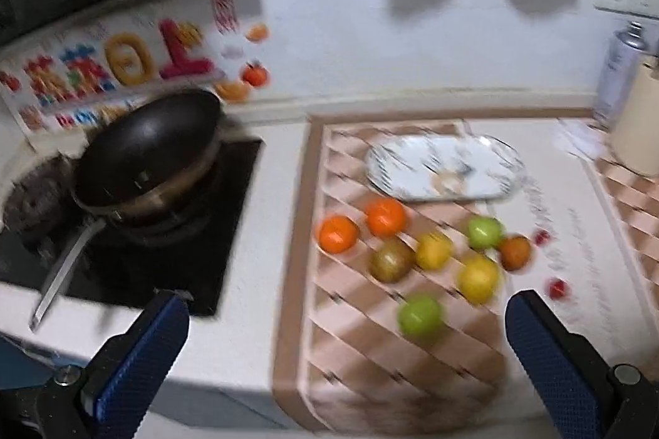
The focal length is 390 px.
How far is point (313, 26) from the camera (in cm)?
69.7
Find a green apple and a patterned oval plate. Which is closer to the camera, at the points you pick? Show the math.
Green apple: pixel (421, 316), depth: about 45.0 cm
Patterned oval plate: pixel (425, 166), depth: about 69.1 cm
Depths: 45.0 < 69.1
Closer: green apple
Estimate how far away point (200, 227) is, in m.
0.64
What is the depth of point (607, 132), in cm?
71.5
